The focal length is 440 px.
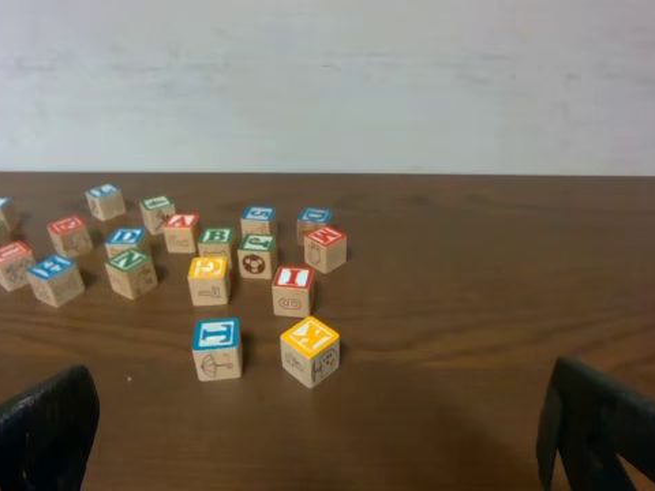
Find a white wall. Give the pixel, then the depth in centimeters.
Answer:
(319, 82), 55.8 centimeters

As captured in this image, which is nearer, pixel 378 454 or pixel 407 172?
pixel 378 454

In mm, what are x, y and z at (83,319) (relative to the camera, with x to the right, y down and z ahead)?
(-203, 62, 361)

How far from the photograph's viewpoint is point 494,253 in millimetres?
450

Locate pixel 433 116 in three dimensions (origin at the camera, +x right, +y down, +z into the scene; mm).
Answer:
(137, -167, 577)

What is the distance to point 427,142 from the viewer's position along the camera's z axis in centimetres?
59.6

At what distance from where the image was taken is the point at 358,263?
0.434 m

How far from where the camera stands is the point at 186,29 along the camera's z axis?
0.528 meters

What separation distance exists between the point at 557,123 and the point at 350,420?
0.489m

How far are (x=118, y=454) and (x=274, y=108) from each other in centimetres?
44.3

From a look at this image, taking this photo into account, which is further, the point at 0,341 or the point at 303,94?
the point at 303,94

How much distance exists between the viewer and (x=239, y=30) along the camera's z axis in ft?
1.735

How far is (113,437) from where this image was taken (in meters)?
0.271

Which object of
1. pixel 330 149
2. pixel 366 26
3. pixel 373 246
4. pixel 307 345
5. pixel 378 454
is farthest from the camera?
pixel 330 149

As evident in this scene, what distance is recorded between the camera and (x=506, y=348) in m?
0.339

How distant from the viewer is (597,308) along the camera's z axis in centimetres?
37.9

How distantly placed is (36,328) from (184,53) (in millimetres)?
366

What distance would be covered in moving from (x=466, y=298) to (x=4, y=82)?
0.631 metres
